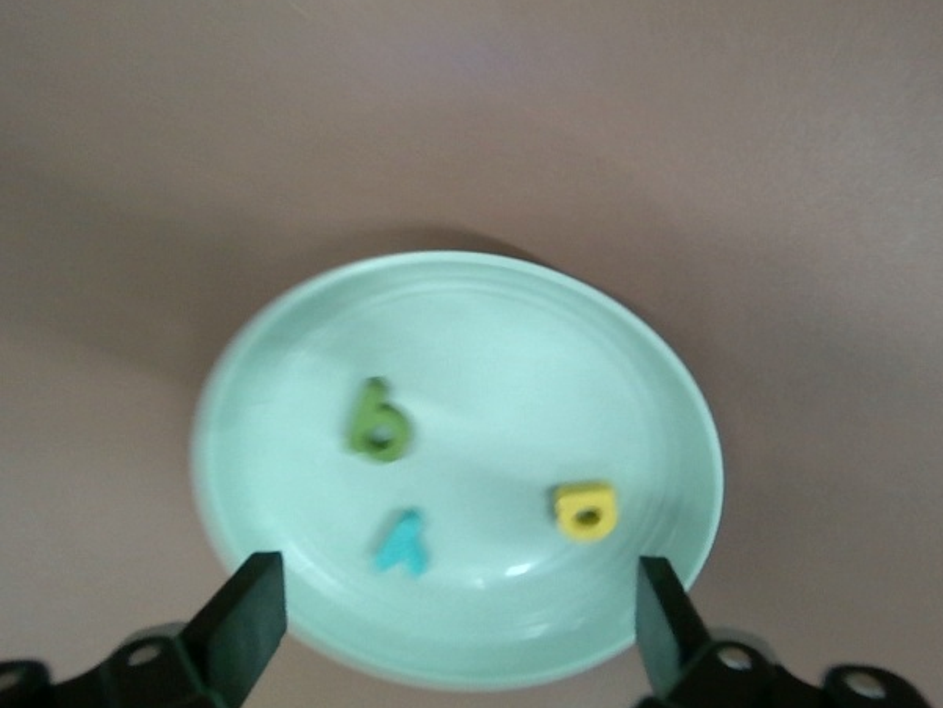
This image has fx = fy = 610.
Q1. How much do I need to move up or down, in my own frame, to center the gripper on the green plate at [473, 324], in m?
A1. up by 0.062

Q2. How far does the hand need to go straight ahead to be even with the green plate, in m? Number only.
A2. 0.067

